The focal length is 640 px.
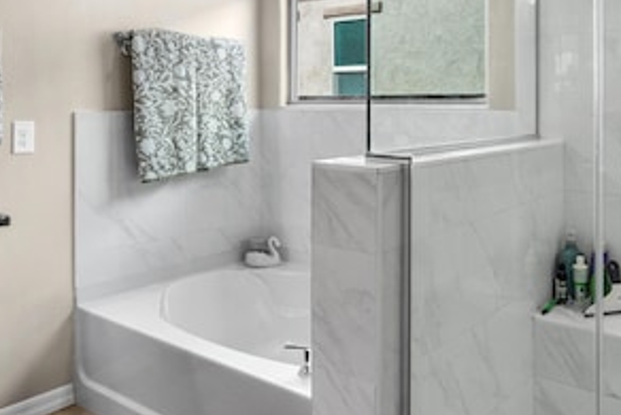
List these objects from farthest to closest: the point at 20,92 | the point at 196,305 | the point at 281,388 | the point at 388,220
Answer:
the point at 196,305
the point at 20,92
the point at 281,388
the point at 388,220

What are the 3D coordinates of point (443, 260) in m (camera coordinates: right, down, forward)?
(0.31, 0.12, 1.47)

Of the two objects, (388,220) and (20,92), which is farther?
(20,92)

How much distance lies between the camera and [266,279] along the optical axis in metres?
3.03

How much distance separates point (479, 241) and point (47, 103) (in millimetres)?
1755

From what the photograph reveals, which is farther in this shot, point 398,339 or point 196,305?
point 196,305

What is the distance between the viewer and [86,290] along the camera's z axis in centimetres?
267

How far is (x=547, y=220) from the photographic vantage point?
1.52 meters

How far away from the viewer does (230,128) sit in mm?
2976

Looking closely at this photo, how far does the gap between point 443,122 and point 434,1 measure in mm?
313

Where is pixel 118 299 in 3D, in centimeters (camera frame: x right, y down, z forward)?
(-76, 35, 271)

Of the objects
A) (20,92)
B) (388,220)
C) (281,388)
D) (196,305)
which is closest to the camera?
(388,220)

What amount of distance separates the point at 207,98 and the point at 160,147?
326 mm

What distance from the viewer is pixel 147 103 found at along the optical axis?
2625 mm

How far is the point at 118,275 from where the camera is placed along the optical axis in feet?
9.07

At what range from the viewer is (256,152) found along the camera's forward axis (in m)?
3.27

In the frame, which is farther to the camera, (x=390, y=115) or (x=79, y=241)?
(x=79, y=241)

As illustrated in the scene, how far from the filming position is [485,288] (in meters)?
1.53

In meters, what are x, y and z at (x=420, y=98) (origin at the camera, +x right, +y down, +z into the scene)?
(0.28, -0.28, 1.57)

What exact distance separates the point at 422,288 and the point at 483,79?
0.55 m

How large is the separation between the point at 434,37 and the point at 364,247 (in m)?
0.58

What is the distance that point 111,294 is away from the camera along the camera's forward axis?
2.75 metres

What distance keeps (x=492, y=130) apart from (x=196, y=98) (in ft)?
5.23
